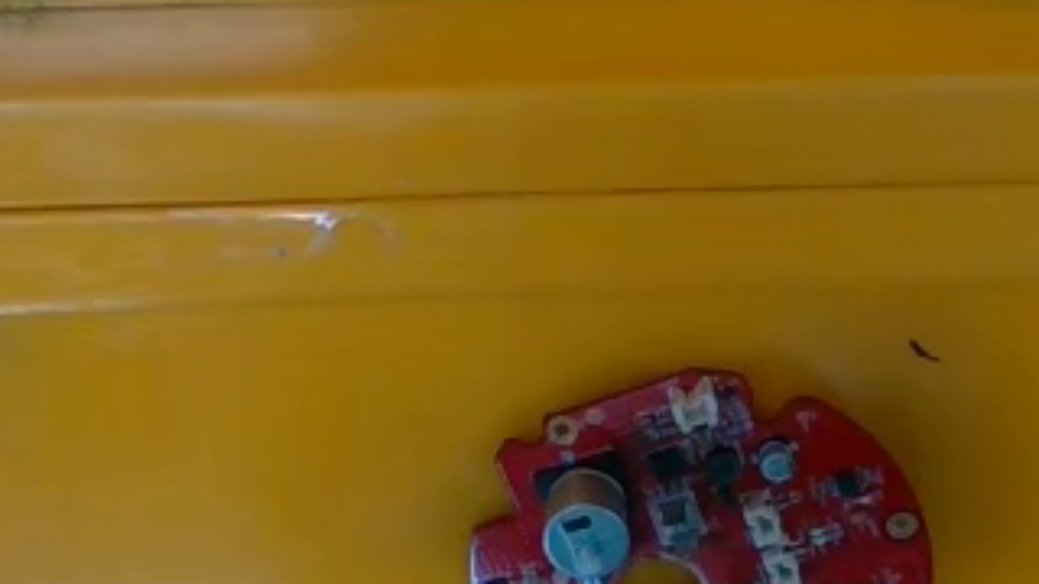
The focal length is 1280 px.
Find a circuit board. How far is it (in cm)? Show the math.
Location: (787, 559)
Edge pixels: (472, 571), (930, 571)
Apparent size = 930 - 472 = 458 px
Physical size ≈ 9.2 cm
Distance = focal length · physical size / apparent size = 1280 · 9.2 / 458 = 25.7 cm
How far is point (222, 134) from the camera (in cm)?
17.0
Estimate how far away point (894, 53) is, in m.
0.191
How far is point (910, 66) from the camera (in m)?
0.179
